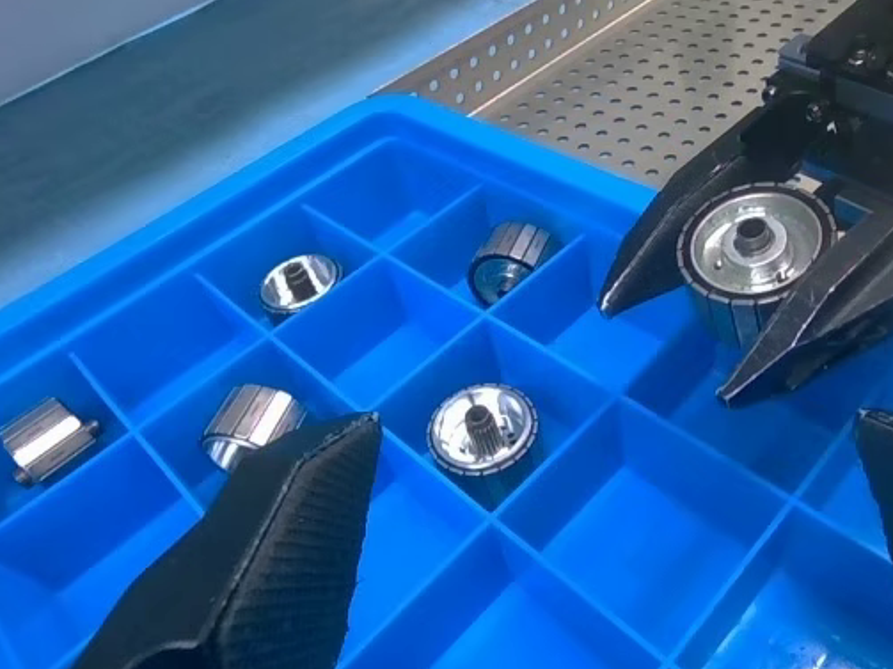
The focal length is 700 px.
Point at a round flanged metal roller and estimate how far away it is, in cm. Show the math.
Location: (762, 235)
Endpoints: (700, 308), (794, 188)
Apparent span = √((794 - 700)² + (308 - 188)²) = 152 px
Physical span ≈ 3.6 cm
Distance = focal length · physical span / apparent span = 700 · 3.6 / 152 = 16.6 cm
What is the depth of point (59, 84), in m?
0.506
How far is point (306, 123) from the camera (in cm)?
42.5
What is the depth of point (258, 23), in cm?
52.8
